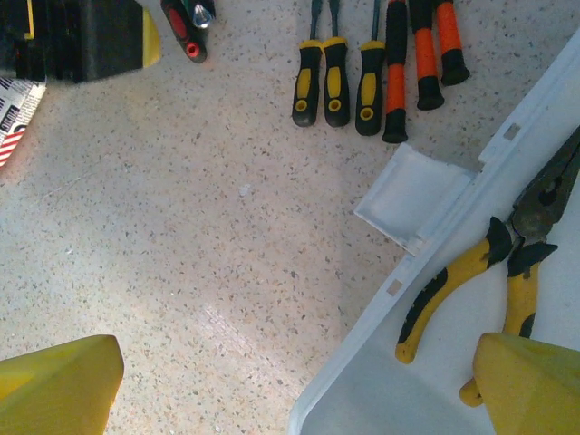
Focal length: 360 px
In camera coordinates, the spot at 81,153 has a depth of 13.1 inches.
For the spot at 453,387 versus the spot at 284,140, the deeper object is the spot at 284,140.
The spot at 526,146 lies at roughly 7.8 inches from the camera.
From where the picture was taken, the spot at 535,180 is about 7.5 inches away.
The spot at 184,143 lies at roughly 11.4 inches from the camera.
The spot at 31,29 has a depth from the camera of 7.4 inches.
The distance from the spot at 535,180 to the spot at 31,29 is 11.2 inches.
